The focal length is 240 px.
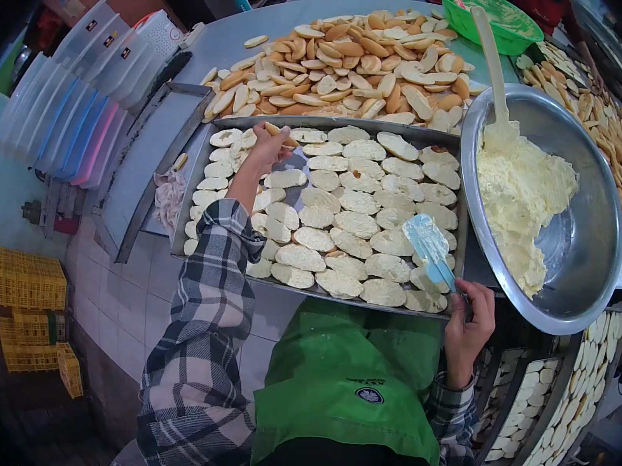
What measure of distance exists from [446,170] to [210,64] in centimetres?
91.1

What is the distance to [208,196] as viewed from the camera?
0.528 metres

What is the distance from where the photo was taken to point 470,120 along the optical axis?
298 mm

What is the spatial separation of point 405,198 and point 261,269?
314 mm

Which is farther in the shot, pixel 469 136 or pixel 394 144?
pixel 394 144

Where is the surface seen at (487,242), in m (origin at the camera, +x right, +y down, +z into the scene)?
(0.239, 0.011, 0.261)

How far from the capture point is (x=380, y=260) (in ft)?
1.359

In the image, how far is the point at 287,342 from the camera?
0.444m

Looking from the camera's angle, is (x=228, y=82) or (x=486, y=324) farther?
(x=228, y=82)

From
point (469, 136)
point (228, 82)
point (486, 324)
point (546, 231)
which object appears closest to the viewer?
point (486, 324)

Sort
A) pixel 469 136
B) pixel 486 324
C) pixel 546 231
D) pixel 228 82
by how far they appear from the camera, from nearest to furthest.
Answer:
pixel 486 324
pixel 469 136
pixel 546 231
pixel 228 82

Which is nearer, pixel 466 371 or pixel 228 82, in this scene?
pixel 466 371

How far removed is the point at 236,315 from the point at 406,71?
649 mm

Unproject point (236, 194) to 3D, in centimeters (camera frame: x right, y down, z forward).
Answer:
(-11.9, -6.1, 36.7)

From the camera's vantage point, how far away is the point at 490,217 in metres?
0.394

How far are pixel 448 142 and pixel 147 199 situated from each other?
0.792 meters

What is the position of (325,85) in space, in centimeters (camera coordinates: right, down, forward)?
(3.1, -36.2, 50.8)

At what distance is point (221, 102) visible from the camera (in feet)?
1.887

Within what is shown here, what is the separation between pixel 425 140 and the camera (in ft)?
1.422

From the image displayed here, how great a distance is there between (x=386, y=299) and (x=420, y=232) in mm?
176

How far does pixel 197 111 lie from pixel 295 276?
1.790ft

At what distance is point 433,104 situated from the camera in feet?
1.540

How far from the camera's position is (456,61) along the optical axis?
0.458 m
